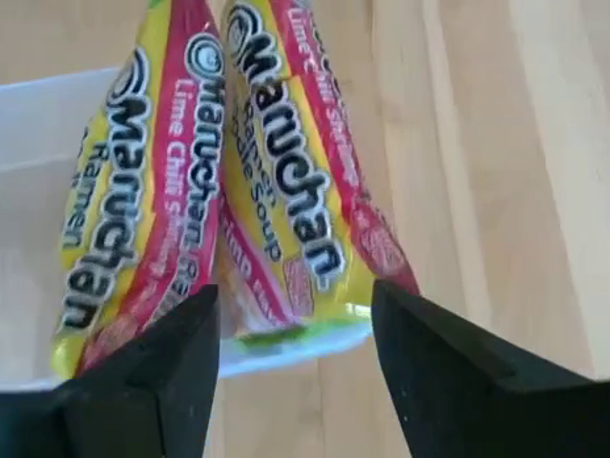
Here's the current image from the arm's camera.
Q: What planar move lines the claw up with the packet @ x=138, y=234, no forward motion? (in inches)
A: Left by 1.6 inches and up by 0.5 inches
